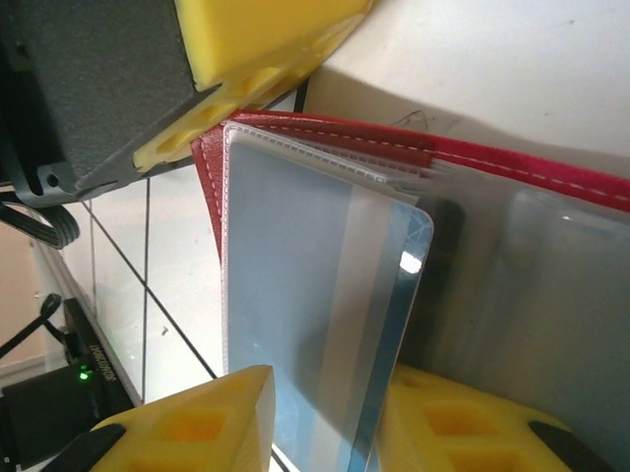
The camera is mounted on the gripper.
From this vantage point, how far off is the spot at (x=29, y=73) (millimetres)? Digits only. 73
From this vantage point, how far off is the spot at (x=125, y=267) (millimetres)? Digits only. 246
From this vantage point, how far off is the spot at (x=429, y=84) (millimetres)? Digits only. 80
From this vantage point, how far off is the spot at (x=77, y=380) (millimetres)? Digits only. 299
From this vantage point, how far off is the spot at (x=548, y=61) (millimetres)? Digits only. 64
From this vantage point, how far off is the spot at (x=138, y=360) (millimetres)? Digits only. 260
